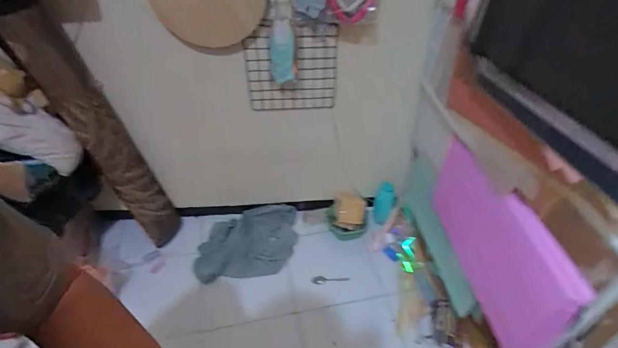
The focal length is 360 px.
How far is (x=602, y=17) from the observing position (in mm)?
942

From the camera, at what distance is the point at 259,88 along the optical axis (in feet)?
4.47

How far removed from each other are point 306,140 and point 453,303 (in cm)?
92.6

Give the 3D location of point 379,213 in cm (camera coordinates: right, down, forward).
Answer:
(35.5, 20.1, 181.6)

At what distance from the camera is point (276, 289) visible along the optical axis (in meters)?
1.57

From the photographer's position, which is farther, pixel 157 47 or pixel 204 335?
pixel 204 335

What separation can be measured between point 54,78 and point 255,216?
3.158 ft

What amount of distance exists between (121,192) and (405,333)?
1.30m

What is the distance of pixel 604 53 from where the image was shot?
1.00 m

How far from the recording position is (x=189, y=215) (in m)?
1.76

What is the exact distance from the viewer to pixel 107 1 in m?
1.19

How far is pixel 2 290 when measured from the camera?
344 mm

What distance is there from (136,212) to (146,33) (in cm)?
75.2

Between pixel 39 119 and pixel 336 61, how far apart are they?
3.273 feet

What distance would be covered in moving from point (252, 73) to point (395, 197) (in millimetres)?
909

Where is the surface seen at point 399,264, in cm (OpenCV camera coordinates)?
(41.3, 41.3, 163.7)

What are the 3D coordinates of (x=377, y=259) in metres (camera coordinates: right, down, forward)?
(0.319, 0.395, 1.665)

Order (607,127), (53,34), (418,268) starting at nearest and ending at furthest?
1. (53,34)
2. (607,127)
3. (418,268)

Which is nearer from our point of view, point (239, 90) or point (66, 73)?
point (66, 73)

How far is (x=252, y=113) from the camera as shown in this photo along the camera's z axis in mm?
1464

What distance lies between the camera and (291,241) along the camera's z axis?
1.68m

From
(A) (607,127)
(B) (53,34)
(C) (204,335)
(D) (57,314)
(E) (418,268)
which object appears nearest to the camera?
(D) (57,314)

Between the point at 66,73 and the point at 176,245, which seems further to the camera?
the point at 176,245
